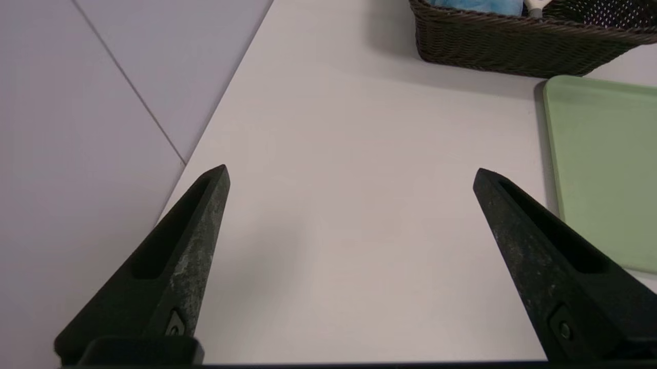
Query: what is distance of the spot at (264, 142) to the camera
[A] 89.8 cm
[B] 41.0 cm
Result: [B]
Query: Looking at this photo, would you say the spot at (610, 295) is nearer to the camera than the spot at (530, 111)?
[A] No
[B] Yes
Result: [B]
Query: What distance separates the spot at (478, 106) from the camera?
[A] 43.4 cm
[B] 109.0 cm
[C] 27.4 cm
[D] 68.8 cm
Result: [A]
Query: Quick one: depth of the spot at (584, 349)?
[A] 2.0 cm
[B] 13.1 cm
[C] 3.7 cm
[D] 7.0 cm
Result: [D]
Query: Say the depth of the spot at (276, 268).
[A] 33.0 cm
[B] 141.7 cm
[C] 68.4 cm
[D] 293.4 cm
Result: [A]
